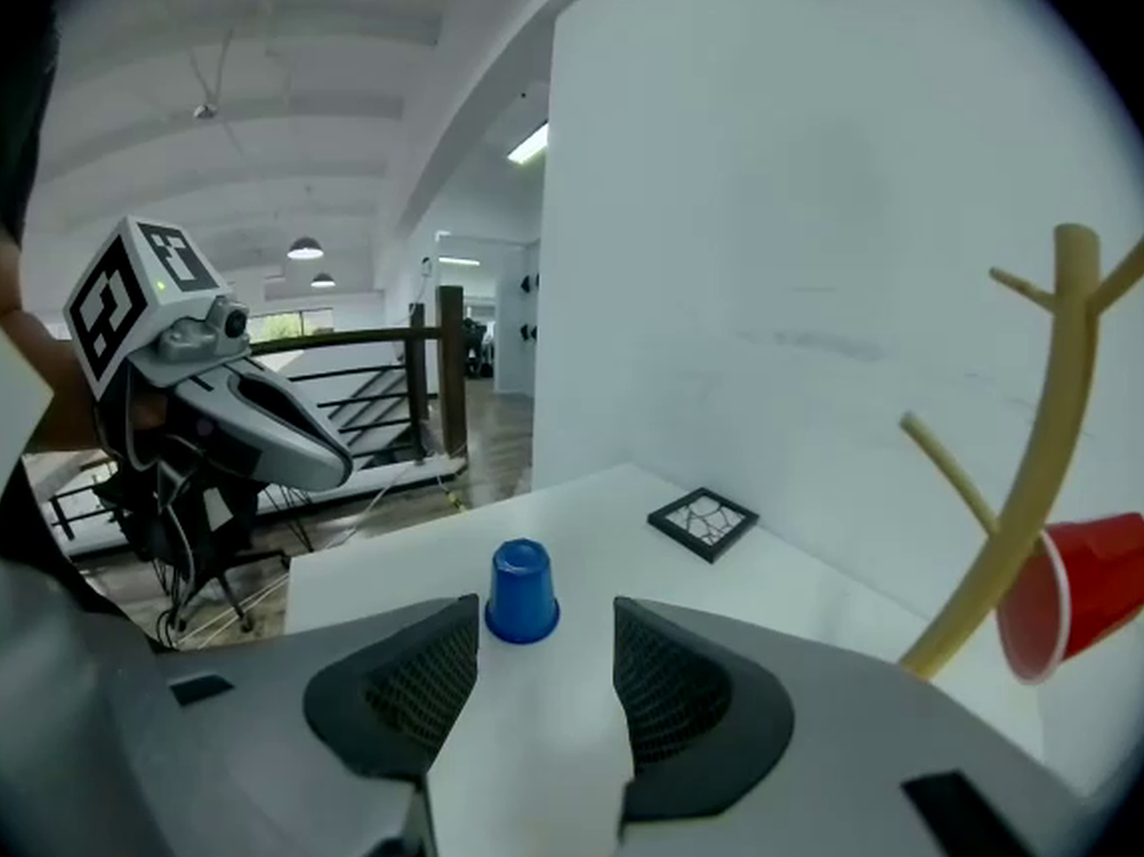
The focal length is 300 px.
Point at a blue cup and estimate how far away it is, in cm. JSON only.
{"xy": [522, 592], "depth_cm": 23.7}
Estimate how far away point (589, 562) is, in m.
0.35
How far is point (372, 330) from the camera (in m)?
1.49
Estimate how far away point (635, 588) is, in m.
0.31
